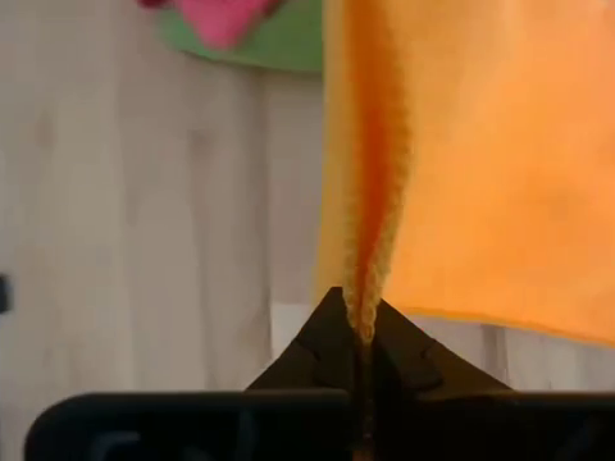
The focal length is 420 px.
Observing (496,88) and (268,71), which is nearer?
(496,88)

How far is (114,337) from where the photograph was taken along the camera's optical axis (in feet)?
0.879

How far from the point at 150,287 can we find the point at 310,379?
22.6 centimetres

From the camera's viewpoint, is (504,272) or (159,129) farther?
(159,129)

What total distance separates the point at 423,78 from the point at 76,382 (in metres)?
0.282

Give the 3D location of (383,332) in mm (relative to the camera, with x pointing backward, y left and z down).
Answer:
(-79, -15, 19)

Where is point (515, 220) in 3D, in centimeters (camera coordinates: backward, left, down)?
(-23.1, -11.8, -0.5)

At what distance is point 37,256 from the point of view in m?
0.271

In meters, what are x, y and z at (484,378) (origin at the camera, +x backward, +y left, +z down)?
(-0.062, -0.027, 0.023)

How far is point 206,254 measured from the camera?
259 millimetres

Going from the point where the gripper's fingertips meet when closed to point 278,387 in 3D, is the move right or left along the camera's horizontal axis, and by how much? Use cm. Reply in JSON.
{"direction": "left", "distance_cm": 1.8}

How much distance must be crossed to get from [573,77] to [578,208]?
0.239 feet

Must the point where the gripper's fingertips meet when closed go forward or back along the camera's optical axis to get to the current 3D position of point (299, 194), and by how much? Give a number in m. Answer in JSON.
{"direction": "forward", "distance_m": 0.143}

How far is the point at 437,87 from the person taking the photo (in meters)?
0.222

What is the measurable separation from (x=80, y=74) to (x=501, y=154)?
25.9 cm

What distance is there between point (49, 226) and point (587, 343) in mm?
337

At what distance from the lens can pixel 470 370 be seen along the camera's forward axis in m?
0.064

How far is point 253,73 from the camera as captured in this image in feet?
0.828

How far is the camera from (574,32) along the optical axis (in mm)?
224

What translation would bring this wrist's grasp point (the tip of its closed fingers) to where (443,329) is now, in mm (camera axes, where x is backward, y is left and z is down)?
(-133, -66, 40)

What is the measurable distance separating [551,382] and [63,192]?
1.053 ft

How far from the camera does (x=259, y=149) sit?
0.254 metres

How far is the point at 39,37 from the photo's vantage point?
266 mm

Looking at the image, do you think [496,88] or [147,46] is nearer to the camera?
[496,88]

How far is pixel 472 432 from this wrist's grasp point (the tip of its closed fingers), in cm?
6.5
